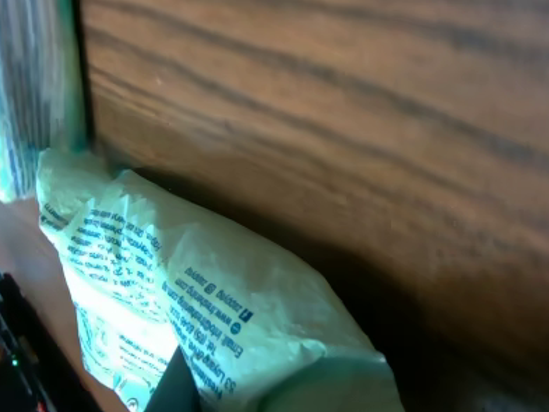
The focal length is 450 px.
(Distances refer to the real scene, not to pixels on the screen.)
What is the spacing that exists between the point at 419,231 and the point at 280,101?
1.20 inches

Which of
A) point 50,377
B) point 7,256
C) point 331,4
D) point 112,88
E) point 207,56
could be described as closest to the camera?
point 331,4

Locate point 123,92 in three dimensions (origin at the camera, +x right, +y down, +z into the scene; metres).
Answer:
(-0.039, -0.030, 0.116)

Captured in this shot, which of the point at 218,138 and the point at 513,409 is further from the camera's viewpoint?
the point at 218,138

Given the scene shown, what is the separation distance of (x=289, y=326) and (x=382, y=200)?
0.94 inches

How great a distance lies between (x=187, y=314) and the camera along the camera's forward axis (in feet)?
0.252

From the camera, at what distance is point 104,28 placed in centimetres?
11.0

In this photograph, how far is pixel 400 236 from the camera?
0.068m

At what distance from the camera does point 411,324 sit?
0.240 feet

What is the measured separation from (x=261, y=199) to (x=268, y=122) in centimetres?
1.7

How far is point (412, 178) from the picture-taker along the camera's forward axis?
62 mm

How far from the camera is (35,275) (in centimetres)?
35.8

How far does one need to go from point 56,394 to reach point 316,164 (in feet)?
1.402

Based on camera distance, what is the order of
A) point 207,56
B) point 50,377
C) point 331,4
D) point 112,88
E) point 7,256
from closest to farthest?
1. point 331,4
2. point 207,56
3. point 112,88
4. point 50,377
5. point 7,256

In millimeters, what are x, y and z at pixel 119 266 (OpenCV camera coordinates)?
(-33, 13, 96)

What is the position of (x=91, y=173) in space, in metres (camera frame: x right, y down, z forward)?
(-0.048, -0.008, 0.116)

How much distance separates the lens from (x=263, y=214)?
9.1cm

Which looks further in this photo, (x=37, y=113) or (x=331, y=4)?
(x=37, y=113)

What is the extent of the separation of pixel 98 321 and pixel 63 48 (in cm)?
7.1

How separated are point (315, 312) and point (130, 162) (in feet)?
0.261

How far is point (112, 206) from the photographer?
0.104 m

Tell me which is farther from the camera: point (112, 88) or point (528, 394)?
point (112, 88)

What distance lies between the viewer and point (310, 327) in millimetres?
71
